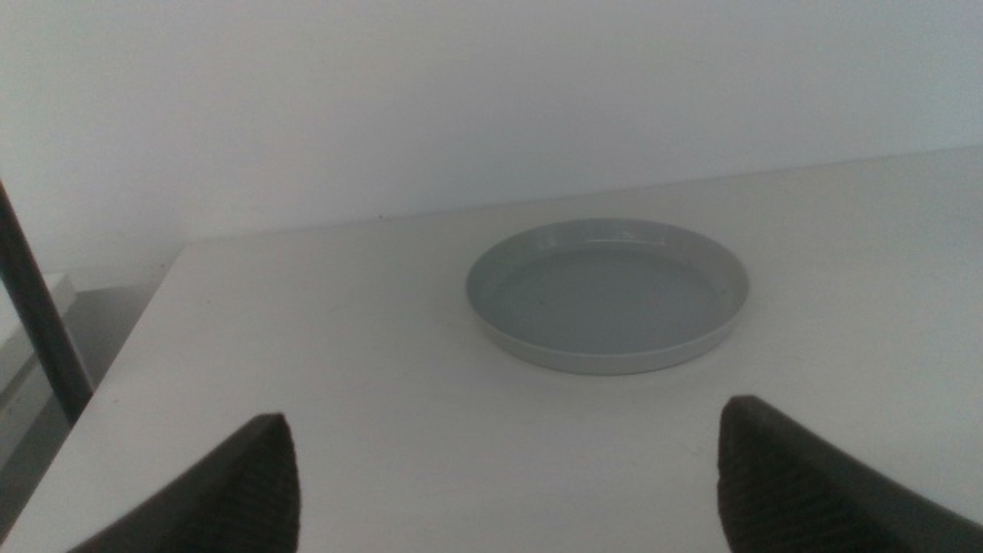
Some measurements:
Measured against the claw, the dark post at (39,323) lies left.
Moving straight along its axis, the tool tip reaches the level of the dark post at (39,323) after 26.5 cm.
